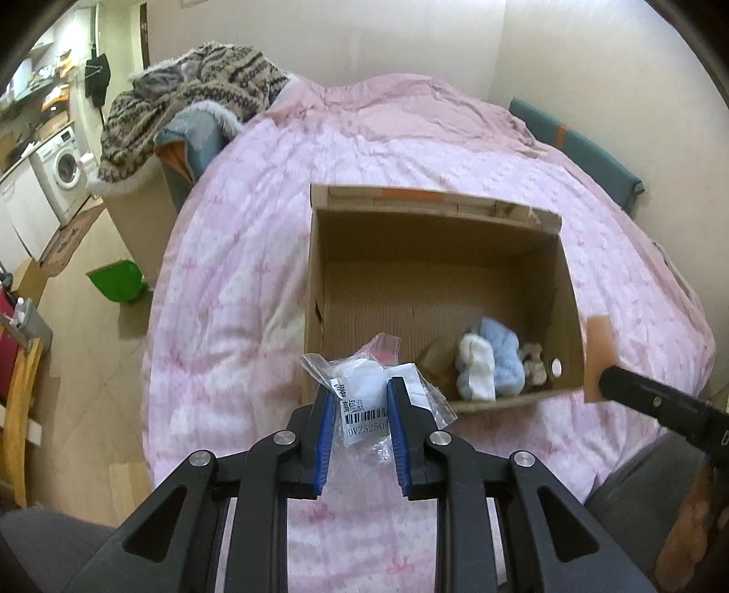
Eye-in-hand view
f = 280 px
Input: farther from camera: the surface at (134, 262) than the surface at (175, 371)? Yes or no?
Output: Yes.
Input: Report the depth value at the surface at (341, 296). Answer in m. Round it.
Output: 0.33
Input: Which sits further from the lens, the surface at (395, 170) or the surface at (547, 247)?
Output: surface at (395, 170)
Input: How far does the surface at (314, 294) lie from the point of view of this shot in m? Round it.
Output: 0.25
